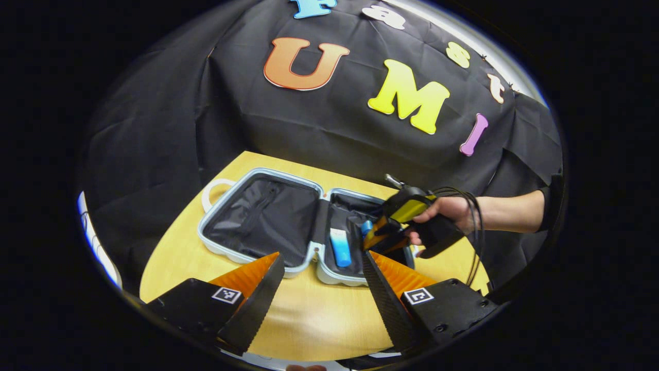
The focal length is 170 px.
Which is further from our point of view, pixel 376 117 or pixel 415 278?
pixel 376 117

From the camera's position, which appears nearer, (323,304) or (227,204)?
(323,304)

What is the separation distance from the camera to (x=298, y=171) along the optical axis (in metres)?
0.67

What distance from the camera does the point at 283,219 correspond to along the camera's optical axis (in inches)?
14.40

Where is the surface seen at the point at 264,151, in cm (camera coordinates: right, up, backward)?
(-28.1, 19.0, -67.7)

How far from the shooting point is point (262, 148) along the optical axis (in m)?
0.67

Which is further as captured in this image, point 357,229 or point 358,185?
point 358,185

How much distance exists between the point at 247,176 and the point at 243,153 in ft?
1.06

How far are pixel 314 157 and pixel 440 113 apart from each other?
646 mm

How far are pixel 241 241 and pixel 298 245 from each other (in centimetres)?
11.7

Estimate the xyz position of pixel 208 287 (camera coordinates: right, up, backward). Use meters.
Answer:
(-0.071, -0.066, -0.061)

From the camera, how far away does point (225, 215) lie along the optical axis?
31.0 cm

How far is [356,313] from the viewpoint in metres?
0.24

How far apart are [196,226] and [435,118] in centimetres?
96.9

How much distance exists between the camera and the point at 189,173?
0.54m

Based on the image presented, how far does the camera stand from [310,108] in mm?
575

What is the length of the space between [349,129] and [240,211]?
530 mm

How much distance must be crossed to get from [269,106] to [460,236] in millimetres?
741

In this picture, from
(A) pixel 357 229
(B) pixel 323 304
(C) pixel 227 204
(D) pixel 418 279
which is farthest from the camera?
(A) pixel 357 229

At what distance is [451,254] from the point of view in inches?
18.95

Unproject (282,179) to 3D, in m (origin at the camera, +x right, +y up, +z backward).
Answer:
(-0.136, 0.032, -0.480)

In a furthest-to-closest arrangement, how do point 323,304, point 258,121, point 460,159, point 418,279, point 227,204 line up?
point 460,159
point 258,121
point 227,204
point 323,304
point 418,279

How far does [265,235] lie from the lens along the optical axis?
1.010ft
